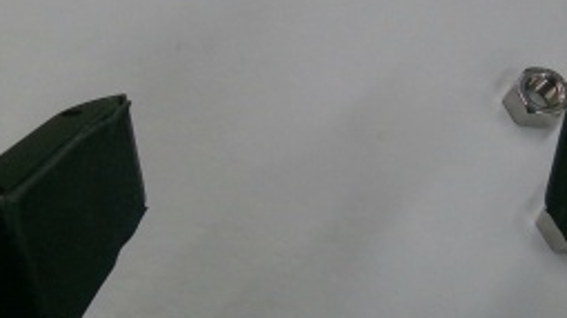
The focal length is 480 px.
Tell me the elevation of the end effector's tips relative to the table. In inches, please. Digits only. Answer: 2.9
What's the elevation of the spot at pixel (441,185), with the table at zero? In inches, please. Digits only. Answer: 0.0
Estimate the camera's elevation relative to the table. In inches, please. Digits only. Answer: 6.8
